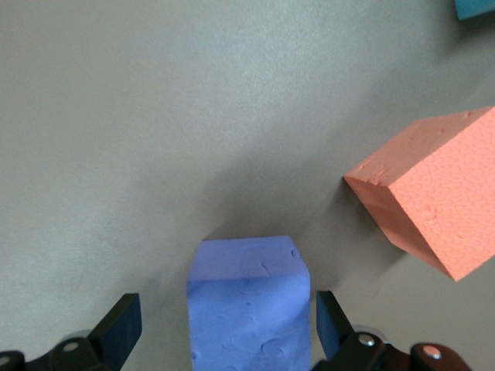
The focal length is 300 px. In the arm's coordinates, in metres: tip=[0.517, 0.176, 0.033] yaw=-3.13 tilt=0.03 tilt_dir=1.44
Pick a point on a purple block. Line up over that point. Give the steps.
Purple block: pixel (249, 305)
Going straight down, the gripper lands at: (229, 295)
Offset right in the image ≈ 0.011 m
Offset up in the image ≈ 0.004 m
Image right, in the arm's axes = (cos(yaw), sin(yaw)) = (cos(-3.13), sin(-3.13)) = (-1.000, -0.012)
Image up, in the arm's axes = (-sin(yaw), cos(yaw)) = (0.012, -1.000)
Move = offset right * image right + offset up * image up = 0.011 * (-1.000, -0.012) + 0.004 * (0.012, -1.000) = (-0.011, -0.004) m
Goal = tip + move = (0.517, 0.176) + (-0.011, -0.004) = (0.506, 0.172) m
Distance to move = sqrt((-0.011)^2 + (-0.004)^2) = 0.012 m
Lined up before the move (within 0.02 m)? 0.012 < 0.02, so yes
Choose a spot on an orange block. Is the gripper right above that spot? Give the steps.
Orange block: pixel (434, 200)
Going straight down, the gripper lands at: (229, 295)
Offset right in the image ≈ 0.097 m
Offset up in the image ≈ 0.056 m
Image right, in the arm's axes = (cos(yaw), sin(yaw)) = (cos(-3.13), sin(-3.13)) = (-1.000, -0.012)
Image up, in the arm's axes = (-sin(yaw), cos(yaw)) = (0.012, -1.000)
Move = offset right * image right + offset up * image up = 0.097 * (-1.000, -0.012) + 0.056 * (0.012, -1.000) = (-0.096, -0.057) m
Goal = tip + move = (0.517, 0.176) + (-0.096, -0.057) = (0.421, 0.119) m
Distance to move = sqrt((-0.096)^2 + (-0.057)^2) = 0.112 m
Lined up (within 0.02 m)? 0.112 >= 0.02, so no
